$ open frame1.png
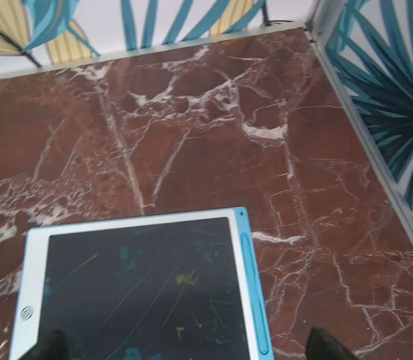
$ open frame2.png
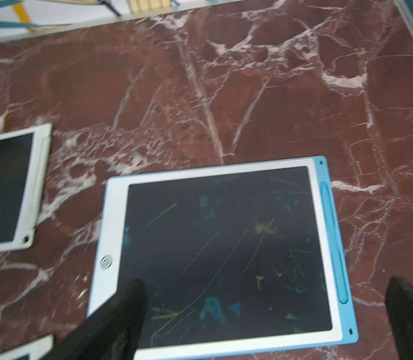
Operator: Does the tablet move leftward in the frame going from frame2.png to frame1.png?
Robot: Yes
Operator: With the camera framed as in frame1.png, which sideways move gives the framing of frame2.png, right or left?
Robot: Left
